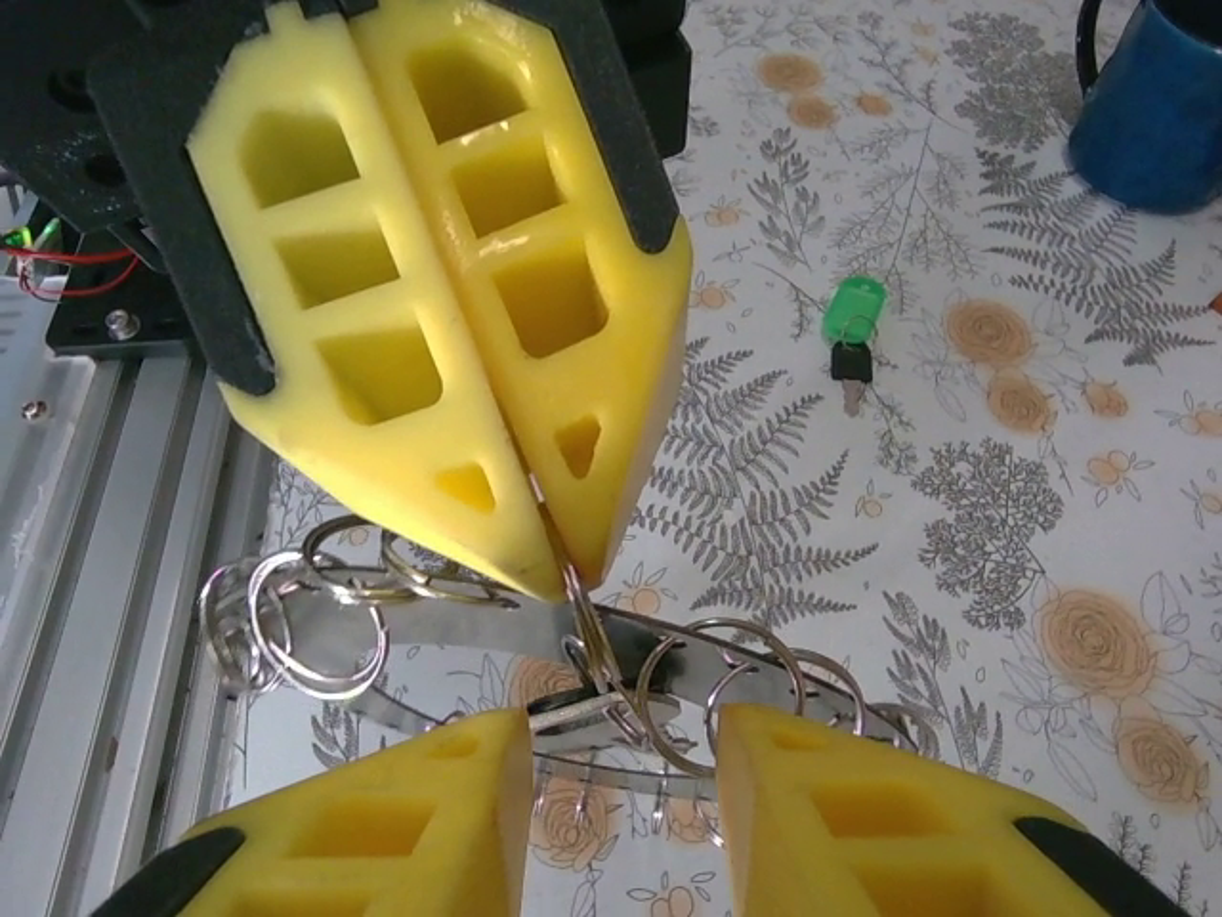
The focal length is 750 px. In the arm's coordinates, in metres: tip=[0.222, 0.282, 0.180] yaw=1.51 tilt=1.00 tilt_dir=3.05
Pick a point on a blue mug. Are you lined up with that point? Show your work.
Blue mug: pixel (1148, 134)
Going straight down, the gripper lands at: (601, 851)
Error right in the image ≈ 0.268 m
Error up in the image ≈ 0.303 m
Image right, in the arm's axes = (cos(yaw), sin(yaw)) = (cos(1.51), sin(1.51)) = (0.061, 0.998)
Image up, in the arm's axes = (-sin(yaw), cos(yaw)) = (-0.998, 0.061)
Move = error right × image right + error up × image up = 0.268 × (0.061, 0.998) + 0.303 × (-0.998, 0.061) = (-0.286, 0.286) m
Target = tip + move = (0.222, 0.282) + (-0.286, 0.286) = (-0.064, 0.568) m
Distance to move = √((-0.286)² + 0.286²) = 0.404 m
Lined up (within 0.02 m)? 0.404 ≥ 0.02, so no
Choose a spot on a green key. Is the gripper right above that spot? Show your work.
Green key: pixel (850, 319)
Going straight down, the gripper lands at: (601, 851)
Error right in the image ≈ 0.114 m
Error up in the image ≈ 0.212 m
Image right, in the arm's axes = (cos(yaw), sin(yaw)) = (cos(1.51), sin(1.51)) = (0.061, 0.998)
Image up, in the arm's axes = (-sin(yaw), cos(yaw)) = (-0.998, 0.061)
Move = error right × image right + error up × image up = 0.114 × (0.061, 0.998) + 0.212 × (-0.998, 0.061) = (-0.205, 0.127) m
Target = tip + move = (0.222, 0.282) + (-0.205, 0.127) = (0.017, 0.409) m
Distance to move = √((-0.205)² + 0.127²) = 0.241 m
Lined up (within 0.02 m)? 0.241 ≥ 0.02, so no
